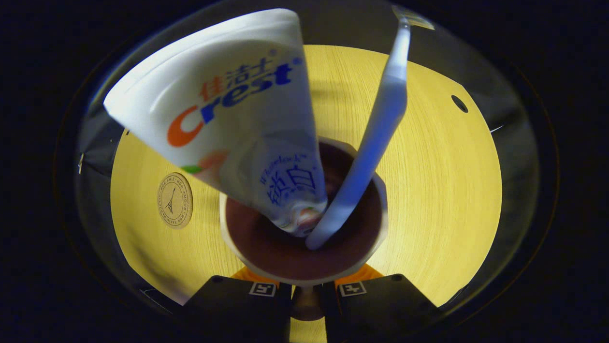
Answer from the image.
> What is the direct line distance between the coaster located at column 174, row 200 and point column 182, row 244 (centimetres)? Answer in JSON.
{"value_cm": 7.5}
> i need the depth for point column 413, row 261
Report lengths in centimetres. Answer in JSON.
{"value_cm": 12.9}
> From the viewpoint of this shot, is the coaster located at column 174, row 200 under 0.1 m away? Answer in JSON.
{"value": false}
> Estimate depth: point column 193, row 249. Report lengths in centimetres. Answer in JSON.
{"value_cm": 14.6}
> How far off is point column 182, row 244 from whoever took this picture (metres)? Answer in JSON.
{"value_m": 0.148}
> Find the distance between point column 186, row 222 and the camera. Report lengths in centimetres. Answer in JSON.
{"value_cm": 15.4}
